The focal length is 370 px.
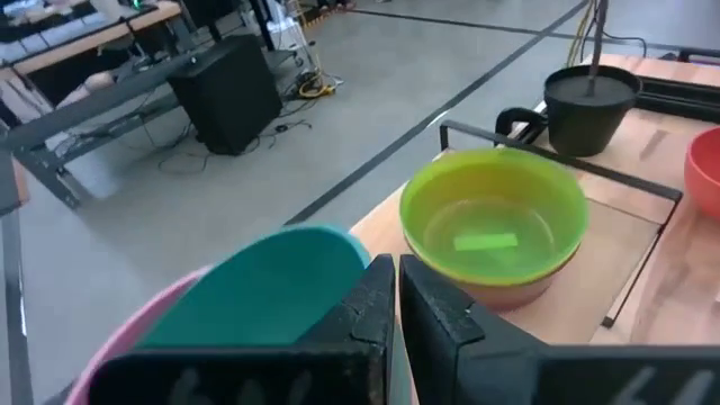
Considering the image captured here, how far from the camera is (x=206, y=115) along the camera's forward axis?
7.312 feet

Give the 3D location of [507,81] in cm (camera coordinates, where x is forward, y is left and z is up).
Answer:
(248.6, -99.2, 85.4)

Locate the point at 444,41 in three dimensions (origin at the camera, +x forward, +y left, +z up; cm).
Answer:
(315.1, -71.0, 143.4)

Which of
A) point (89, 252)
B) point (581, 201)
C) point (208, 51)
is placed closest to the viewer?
point (581, 201)

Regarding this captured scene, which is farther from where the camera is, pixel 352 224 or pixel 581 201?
pixel 352 224

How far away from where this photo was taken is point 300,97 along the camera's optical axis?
9.592 ft

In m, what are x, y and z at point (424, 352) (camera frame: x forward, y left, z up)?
(0.075, -0.013, -0.030)

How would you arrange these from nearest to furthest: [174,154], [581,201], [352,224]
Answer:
[581,201] → [352,224] → [174,154]

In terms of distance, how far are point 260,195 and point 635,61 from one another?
1.801m

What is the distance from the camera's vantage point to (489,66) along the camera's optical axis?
2659 mm

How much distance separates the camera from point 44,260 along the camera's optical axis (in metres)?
2.080

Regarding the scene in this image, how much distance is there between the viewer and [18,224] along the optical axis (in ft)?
7.933

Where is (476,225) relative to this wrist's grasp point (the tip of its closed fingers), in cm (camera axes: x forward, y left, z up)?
(17.7, -7.9, 0.4)

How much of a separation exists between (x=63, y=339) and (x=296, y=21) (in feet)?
9.913

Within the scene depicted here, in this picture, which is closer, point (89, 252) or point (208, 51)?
point (89, 252)

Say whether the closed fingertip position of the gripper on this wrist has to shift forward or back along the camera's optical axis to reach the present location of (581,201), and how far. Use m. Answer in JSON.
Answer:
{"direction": "forward", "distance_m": 0.121}

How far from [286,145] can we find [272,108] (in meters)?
0.420

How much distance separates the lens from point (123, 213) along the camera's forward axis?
7.406 feet

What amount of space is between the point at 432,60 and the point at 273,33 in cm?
152.7

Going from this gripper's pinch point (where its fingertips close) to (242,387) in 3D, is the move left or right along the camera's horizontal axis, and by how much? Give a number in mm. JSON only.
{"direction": "left", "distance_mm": 22}

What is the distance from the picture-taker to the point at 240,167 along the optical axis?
2.348 meters

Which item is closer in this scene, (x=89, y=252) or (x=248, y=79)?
(x=89, y=252)

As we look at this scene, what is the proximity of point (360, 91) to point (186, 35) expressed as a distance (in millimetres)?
1287

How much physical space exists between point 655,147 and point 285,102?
8.816ft

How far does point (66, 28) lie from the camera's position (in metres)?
2.182

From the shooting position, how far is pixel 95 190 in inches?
99.25

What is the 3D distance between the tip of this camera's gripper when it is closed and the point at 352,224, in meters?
1.667
